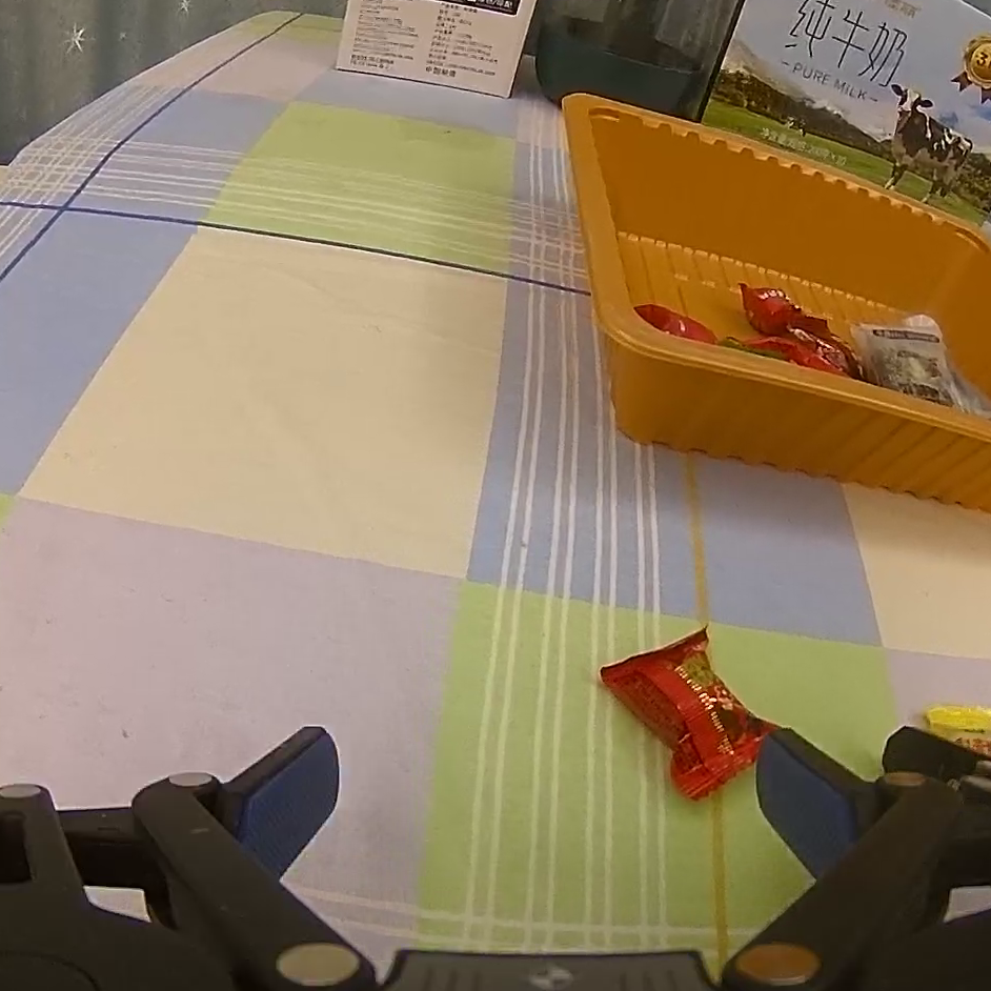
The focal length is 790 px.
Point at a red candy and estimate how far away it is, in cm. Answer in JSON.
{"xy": [685, 714], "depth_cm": 20.1}
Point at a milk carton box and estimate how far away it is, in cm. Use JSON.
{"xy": [885, 83], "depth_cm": 48.6}
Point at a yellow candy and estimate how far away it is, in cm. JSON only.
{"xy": [964, 720], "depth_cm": 23.6}
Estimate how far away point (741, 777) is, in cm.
21.3
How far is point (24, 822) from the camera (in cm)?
7.6
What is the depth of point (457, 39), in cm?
47.4
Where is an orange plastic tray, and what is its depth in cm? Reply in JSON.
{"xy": [822, 451], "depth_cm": 29.2}
